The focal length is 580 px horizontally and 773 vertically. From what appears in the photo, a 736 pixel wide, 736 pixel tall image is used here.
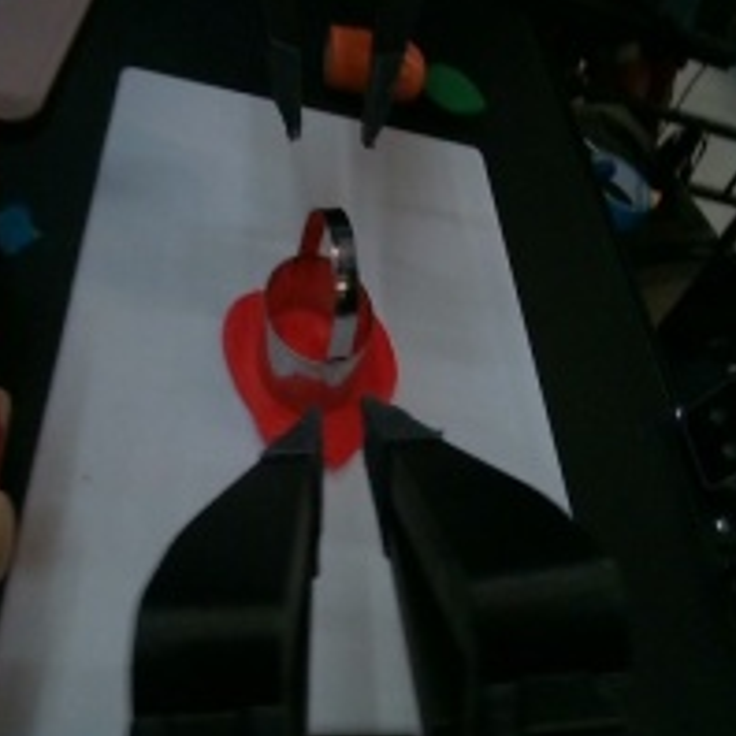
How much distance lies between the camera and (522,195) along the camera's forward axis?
0.436 meters

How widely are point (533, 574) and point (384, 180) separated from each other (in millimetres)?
338

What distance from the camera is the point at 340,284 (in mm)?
241

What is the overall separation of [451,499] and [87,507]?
0.649 feet

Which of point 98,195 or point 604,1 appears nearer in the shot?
point 98,195

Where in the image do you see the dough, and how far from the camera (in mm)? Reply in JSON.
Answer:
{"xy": [247, 354], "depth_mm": 288}

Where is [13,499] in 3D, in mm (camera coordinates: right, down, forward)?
(-146, 41, 231)

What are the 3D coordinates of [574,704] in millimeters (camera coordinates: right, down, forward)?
(25, 30, 72)

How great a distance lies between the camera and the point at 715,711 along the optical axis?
0.288 metres

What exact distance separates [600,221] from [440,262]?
0.158 metres

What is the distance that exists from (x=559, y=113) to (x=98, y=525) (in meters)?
0.448

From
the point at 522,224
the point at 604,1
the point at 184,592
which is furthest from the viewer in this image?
the point at 604,1

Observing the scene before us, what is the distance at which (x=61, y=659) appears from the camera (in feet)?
0.694

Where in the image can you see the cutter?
[328, 258]

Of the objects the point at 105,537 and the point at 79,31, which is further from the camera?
the point at 79,31

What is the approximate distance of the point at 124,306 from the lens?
28.7 centimetres

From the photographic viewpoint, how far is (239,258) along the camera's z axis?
12.77 inches

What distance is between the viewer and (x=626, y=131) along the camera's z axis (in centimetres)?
86.6

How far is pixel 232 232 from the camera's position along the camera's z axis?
0.332 m
